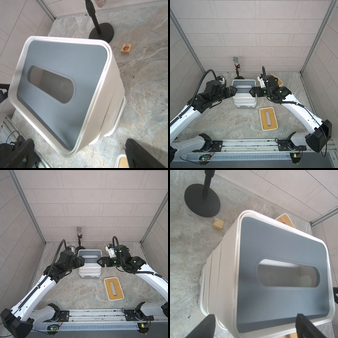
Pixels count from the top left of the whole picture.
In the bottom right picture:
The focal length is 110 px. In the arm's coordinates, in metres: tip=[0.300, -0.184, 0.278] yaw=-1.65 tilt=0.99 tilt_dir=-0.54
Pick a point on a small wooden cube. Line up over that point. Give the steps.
Small wooden cube: at (218, 224)
Going straight down, the gripper lands at: (249, 315)
Gap right in the picture ≈ 0.005 m (measured in the arm's xy plane; from this camera angle, the point appears left of the landing spot)
Gap up in the picture ≈ 0.242 m
Picture right, in the arm's axes = (cos(yaw), sin(yaw)) = (cos(-1.65), sin(-1.65)) = (-0.079, -0.997)
Picture up, in the arm's axes = (-sin(yaw), cos(yaw)) = (0.997, -0.079)
Move = gap right × picture right + gap up × picture up = 0.005 × (-0.079, -0.997) + 0.242 × (0.997, -0.079) = (0.241, -0.024) m
New position = tip + move = (0.300, -0.184) + (0.241, -0.024) = (0.541, -0.208) m
Distance to move = √(0.241² + (-0.024)²) = 0.242 m
Lined up to begin with (within 0.02 m)? 0.242 ≥ 0.02, so no
